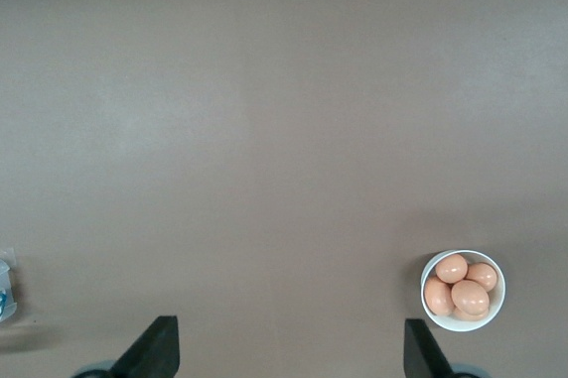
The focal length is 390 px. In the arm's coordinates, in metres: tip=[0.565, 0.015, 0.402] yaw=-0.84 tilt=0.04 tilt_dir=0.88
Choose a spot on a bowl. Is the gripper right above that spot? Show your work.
Bowl: at (463, 327)
Going straight down, the gripper lands at: (311, 205)
Gap right in the picture ≈ 0.210 m
Gap up in the picture ≈ -0.171 m
Picture right, in the arm's axes = (cos(yaw), sin(yaw)) = (cos(-0.84), sin(-0.84)) = (0.667, -0.745)
Picture up, in the arm's axes = (-sin(yaw), cos(yaw)) = (0.745, 0.667)
Move = gap right · picture right + gap up · picture up = 0.210 · (0.667, -0.745) + (-0.171) · (0.745, 0.667) = (0.013, -0.271) m
Target = tip + move = (0.565, 0.015) + (0.013, -0.271) = (0.578, -0.256) m
Length of the move = √(0.013² + (-0.271)²) = 0.271 m
Lined up (within 0.02 m)? 0.271 ≥ 0.02, so no
